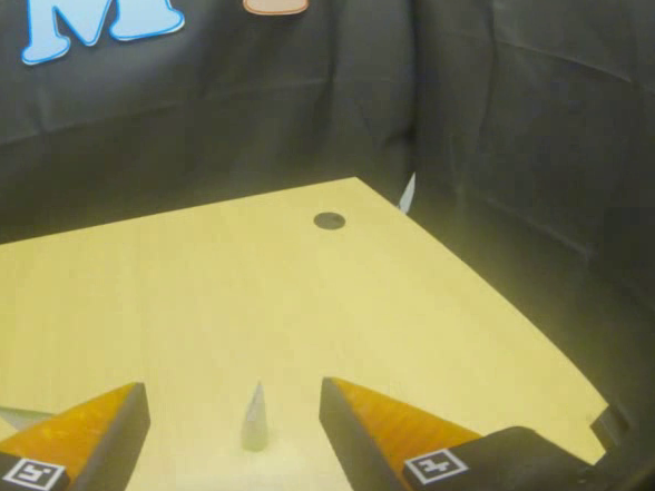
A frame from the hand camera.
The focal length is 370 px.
Depth difference? the surface at (466, 71) vs. the surface at (281, 429). -> 0.400 m
Depth difference? the surface at (443, 135) vs. the surface at (55, 406). -> 0.569 m
Depth difference? the surface at (383, 129) vs. the surface at (214, 428). -> 0.555 m
What's the distance to the surface at (294, 415) from the camera position? -> 0.324 m
Not the pixel distance, the real one: how far is the surface at (443, 135) from the surface at (294, 415)? -> 0.784 m
How far is the surface at (383, 129) from the surface at (214, 428)? -> 0.807 m
